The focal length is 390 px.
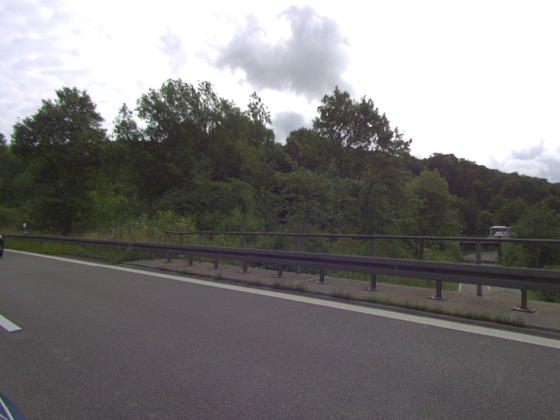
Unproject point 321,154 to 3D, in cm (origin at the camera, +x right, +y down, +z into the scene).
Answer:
(446, -569, 4080)

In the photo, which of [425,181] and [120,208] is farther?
[425,181]

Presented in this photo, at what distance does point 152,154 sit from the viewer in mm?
37939

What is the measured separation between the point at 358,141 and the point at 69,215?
84.2 ft

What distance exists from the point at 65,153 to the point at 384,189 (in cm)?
2860

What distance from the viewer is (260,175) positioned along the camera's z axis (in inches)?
1711

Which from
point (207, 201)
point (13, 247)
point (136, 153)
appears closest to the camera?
point (13, 247)

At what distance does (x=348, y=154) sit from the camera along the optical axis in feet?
119

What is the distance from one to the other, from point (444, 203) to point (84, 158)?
1586 inches

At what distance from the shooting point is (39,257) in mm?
18690

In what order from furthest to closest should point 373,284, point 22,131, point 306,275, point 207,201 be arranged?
point 22,131, point 207,201, point 373,284, point 306,275

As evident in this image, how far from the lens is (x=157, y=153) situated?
38.7 meters

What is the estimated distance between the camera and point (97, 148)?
112 feet

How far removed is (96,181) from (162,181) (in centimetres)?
600

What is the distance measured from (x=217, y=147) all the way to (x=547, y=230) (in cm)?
5247

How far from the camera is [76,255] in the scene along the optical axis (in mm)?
18536

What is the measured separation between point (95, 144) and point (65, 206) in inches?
204

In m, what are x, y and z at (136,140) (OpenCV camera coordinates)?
(-13.28, -6.27, 37.28)

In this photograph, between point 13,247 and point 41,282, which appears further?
point 13,247

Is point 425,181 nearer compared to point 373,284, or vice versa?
point 373,284

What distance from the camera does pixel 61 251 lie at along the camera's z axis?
18.4m

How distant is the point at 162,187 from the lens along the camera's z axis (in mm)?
38477

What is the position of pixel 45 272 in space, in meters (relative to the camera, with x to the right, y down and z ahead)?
(-7.51, 1.95, 13.10)
